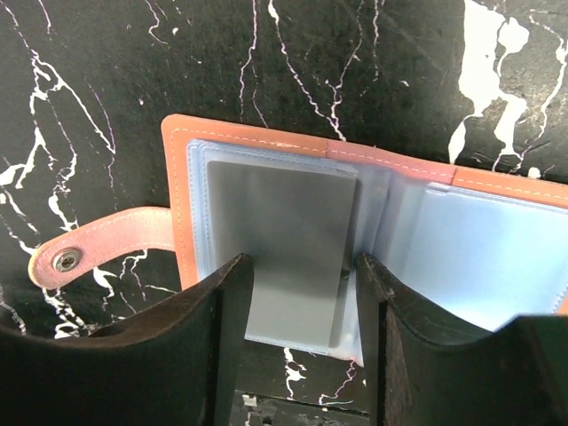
For someone behind the camera facing the same way, is the card holder @ <489, 252> on their left-hand side?
(A) no (B) yes

A

Splitting the image down the middle and listing items per half, on which half's list, left or right, does the card holder @ <489, 252> appear?
(A) right (B) left

A

